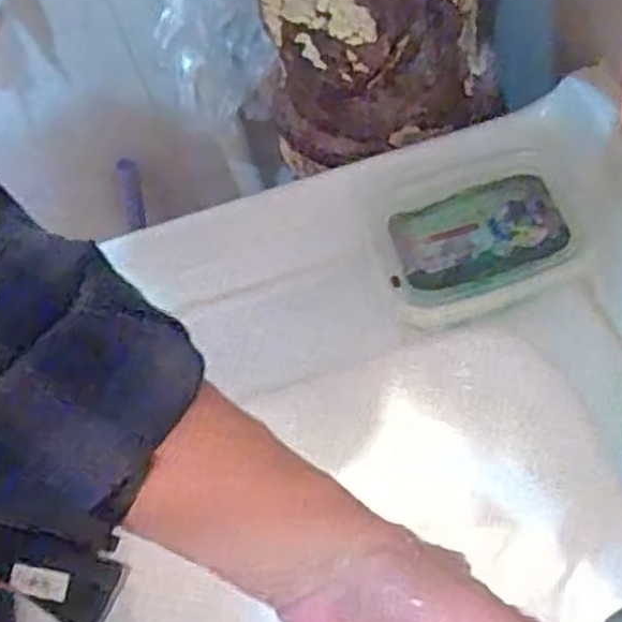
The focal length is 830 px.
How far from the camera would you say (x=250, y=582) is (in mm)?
388

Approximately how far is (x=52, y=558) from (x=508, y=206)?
0.351 m

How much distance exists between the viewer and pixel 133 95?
78.9 cm

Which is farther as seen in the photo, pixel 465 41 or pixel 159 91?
pixel 159 91

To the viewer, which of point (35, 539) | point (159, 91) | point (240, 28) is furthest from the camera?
point (159, 91)

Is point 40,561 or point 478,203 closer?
point 40,561

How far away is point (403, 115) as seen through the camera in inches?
24.28

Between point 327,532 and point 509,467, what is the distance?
0.790ft

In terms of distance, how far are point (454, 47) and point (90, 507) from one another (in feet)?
1.339

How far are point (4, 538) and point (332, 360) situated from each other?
0.931ft

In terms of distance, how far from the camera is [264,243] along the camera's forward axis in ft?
1.961

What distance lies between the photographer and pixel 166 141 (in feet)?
2.729

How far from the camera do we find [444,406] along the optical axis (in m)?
0.587

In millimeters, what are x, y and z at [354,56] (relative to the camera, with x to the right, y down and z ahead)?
(31, -175, 551)

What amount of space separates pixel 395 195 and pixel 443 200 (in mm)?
35

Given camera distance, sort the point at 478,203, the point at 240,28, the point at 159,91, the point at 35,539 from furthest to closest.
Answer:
1. the point at 159,91
2. the point at 240,28
3. the point at 478,203
4. the point at 35,539

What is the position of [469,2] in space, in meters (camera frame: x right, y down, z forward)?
(0.113, -0.220, 0.563)

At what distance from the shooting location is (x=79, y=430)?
1.129 ft

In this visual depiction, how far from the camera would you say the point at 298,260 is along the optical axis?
0.593 meters

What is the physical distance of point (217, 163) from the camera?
2.781 ft

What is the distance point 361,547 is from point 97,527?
0.368 ft

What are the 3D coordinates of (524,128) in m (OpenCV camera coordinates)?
(0.154, -0.132, 0.570)
